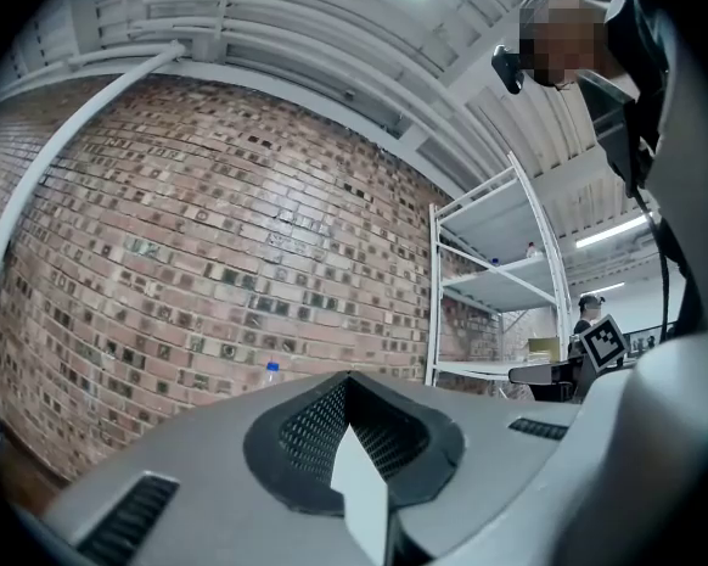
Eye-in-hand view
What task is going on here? Unclear, no obvious manipulation in view.
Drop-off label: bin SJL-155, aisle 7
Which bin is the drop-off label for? The drop-off label is for bin SJL-155.
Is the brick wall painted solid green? No, it's reddish-brown with dark bricks.
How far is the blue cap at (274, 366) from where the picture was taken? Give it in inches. About 16.8 in from the camera.
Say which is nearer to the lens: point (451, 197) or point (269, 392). The nearer one is point (269, 392).
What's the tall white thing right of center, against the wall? A metal shelving rack.
